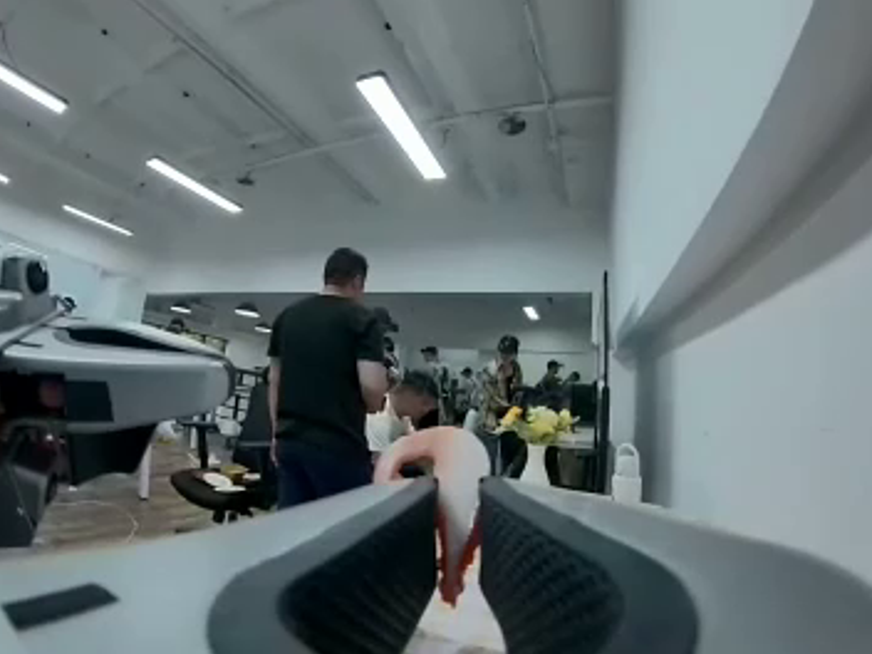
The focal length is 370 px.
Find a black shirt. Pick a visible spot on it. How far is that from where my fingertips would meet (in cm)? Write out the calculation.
Where the fingertips would meet: pixel (434, 476), depth ≈ 10.7 cm
Black shirt: pixel (328, 377), depth ≈ 132.8 cm
Ahead = object depth − fingertip depth = 132.8 − 10.7 = 122.1 cm
Right of the fingertips ≈ -47.2 cm
Down from the fingertips ≈ 23.4 cm
Total distance = √(ahead² + right² + down²) = √(122.1² + (-47.2)² + 23.4²) = 133.0 cm
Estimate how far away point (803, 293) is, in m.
0.55
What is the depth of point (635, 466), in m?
0.98
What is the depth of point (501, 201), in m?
4.20
